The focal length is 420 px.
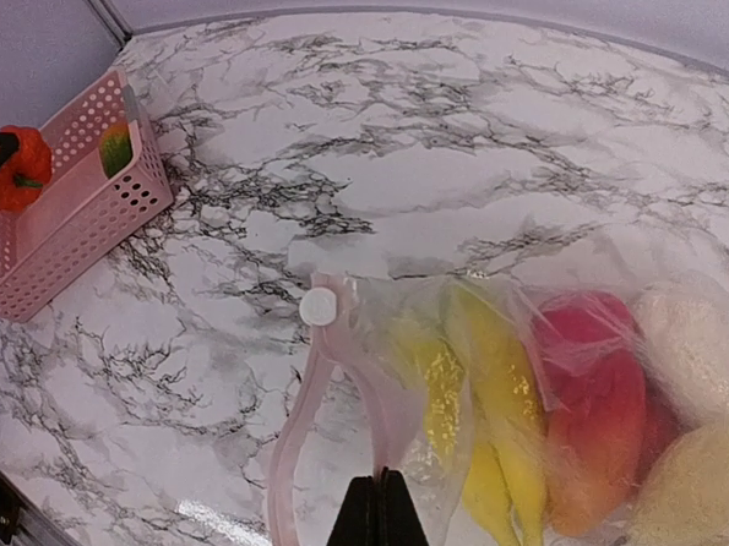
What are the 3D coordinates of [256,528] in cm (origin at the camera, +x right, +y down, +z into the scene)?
(-8.5, 20.1, 28.4)

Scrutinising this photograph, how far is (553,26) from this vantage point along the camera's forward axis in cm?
42.7

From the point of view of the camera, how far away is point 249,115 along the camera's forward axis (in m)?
0.448

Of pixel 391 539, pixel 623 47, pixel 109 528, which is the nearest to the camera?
pixel 391 539

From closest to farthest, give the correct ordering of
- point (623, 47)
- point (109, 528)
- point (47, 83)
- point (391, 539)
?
point (391, 539) → point (109, 528) → point (623, 47) → point (47, 83)

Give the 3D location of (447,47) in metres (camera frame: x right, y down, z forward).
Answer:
(0.096, -0.262, 0.436)

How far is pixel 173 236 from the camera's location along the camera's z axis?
15.87 inches

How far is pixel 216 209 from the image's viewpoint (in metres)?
0.404

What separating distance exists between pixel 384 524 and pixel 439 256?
0.934 feet

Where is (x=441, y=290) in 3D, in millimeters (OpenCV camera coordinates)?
(59, 14, 320)

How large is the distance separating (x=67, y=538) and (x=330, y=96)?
1.819ft

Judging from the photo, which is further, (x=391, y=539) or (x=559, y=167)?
(x=559, y=167)

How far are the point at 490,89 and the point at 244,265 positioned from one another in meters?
0.304

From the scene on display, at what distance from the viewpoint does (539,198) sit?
1.131 feet

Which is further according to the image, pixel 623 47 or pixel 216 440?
pixel 623 47

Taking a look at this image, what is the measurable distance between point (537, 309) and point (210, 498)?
303mm

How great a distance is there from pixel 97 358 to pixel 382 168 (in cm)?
34.5

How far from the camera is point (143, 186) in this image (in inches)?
14.64

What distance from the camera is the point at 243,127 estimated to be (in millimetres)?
442

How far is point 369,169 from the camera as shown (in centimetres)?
38.7

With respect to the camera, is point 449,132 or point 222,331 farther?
point 449,132

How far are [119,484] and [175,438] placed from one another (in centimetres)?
8.5

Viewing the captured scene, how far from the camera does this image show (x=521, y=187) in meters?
0.352
